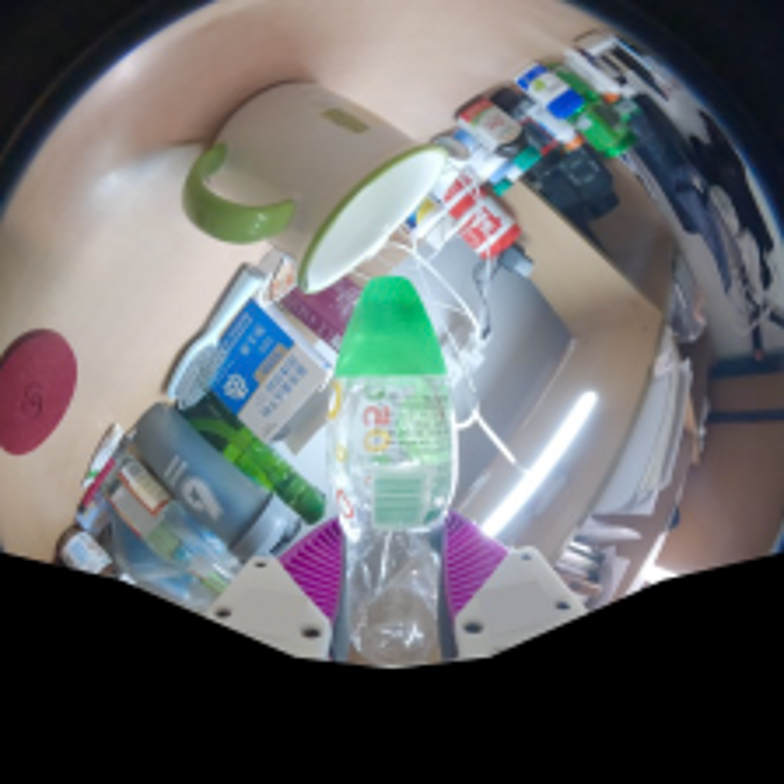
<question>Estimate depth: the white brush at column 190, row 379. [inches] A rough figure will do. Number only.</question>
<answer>11</answer>
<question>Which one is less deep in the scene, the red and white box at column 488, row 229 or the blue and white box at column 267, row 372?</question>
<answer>blue and white box</answer>
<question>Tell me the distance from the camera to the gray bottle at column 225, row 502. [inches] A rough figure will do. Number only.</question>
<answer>10</answer>
